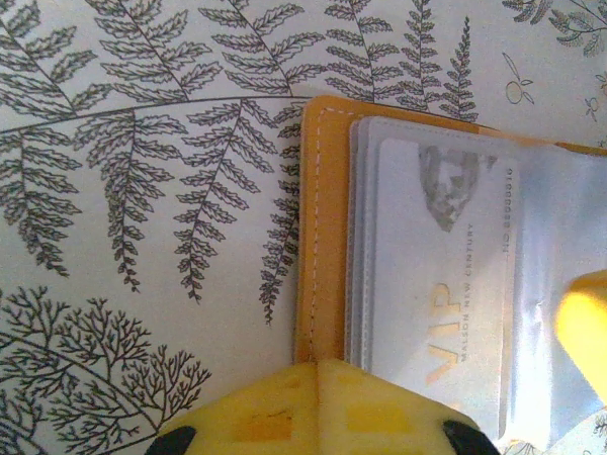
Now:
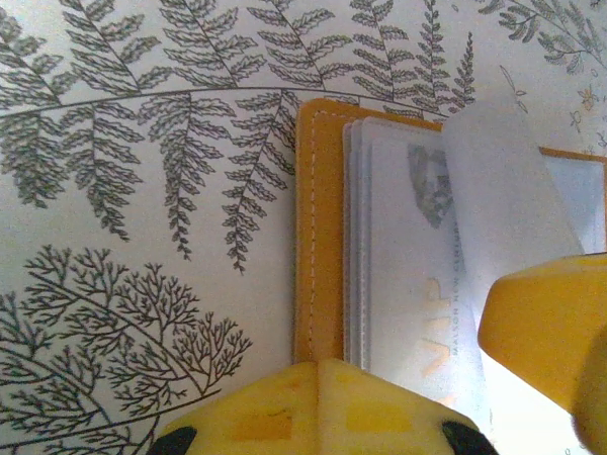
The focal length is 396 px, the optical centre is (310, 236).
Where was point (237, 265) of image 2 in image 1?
[192, 294]
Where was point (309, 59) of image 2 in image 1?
[273, 62]
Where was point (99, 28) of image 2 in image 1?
[24, 46]
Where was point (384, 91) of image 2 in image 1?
[363, 92]
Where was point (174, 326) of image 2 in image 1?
[123, 362]
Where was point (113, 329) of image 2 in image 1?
[55, 369]
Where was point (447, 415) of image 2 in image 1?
on the gripper
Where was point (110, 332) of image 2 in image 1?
[51, 372]
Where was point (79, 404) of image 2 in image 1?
[19, 449]
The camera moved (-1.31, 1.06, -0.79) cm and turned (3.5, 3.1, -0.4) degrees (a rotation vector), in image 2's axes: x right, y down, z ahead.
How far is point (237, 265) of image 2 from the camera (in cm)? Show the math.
Same point in image 1: (192, 294)
Lens distortion: small
Without the rotation = (192, 294) rotated by (-3.5, -3.1, 0.4) degrees = (166, 319)
Shift in x = 166 − 237 = -71 px
Pixels from centre = 166 − 310 = -144 px
Depth = (focal length × move right − pixels from centre × move ahead) / shift = (396 × (-1.31) − (-144) × (-0.79)) / (-71) = (-518.76 − 113.76) / (-71) = -632.52 / (-71) = 8.9 cm
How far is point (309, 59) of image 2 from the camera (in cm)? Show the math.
Same point in image 1: (273, 62)
Lens distortion: small
Without the rotation = (273, 62) rotated by (-3.5, -3.1, 0.4) degrees = (254, 89)
Shift in x = 254 − 309 = -55 px
Pixels from centre = 254 − 310 = -56 px
Depth = (focal length × move right − pixels from centre × move ahead) / shift = (396 × (-1.31) − (-56) × (-0.79)) / (-55) = (-518.76 − 44.24) / (-55) = -563 / (-55) = 10.2 cm
